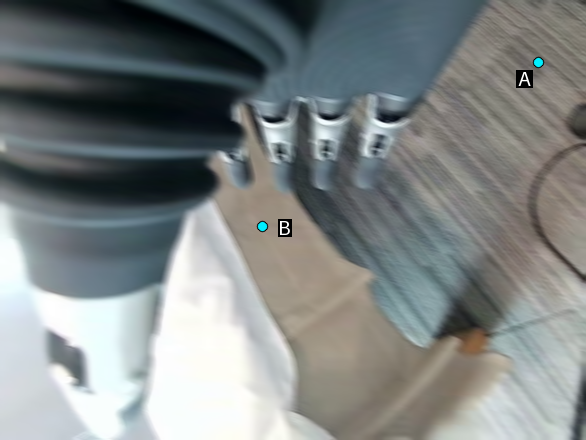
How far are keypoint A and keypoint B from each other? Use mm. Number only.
571

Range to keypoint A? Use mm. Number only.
507

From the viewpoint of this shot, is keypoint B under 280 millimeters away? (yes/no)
no

